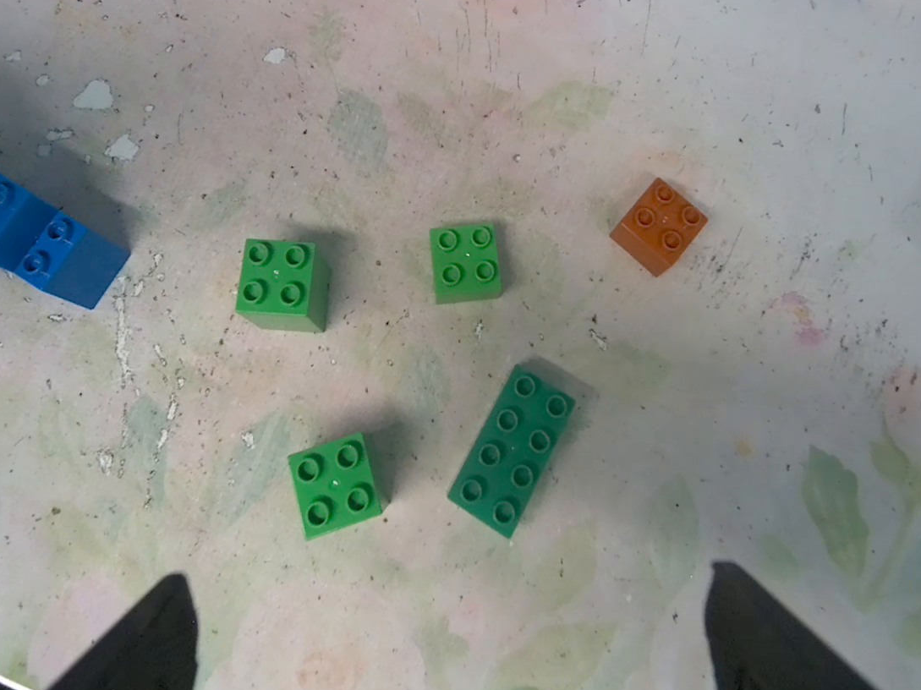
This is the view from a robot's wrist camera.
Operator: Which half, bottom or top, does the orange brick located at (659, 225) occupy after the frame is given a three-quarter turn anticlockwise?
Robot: bottom
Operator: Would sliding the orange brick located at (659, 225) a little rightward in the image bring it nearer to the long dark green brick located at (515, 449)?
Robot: no
